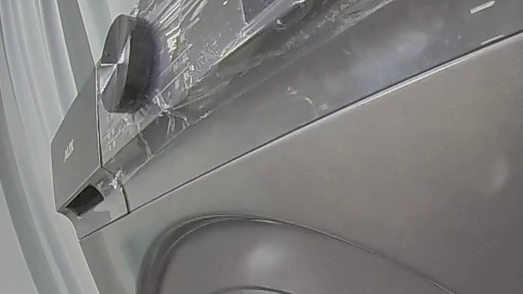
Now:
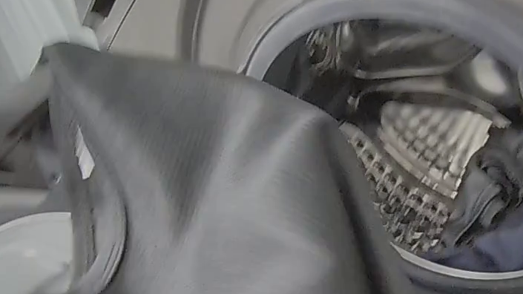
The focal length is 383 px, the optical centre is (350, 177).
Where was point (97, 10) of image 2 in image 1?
[73, 207]
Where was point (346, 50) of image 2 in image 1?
hidden
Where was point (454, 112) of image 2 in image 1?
out of view
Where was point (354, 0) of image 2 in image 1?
out of view
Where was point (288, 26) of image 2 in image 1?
out of view
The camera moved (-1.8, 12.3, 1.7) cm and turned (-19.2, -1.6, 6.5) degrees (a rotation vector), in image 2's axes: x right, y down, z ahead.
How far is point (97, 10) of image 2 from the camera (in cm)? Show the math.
Match in image 1: (73, 207)
Lens distortion: too large to triangulate
Depth by eye ≈ 34.5 cm
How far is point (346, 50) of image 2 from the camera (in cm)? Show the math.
Match in image 1: hidden, so can't triangulate
Depth by eye ≈ 58.3 cm
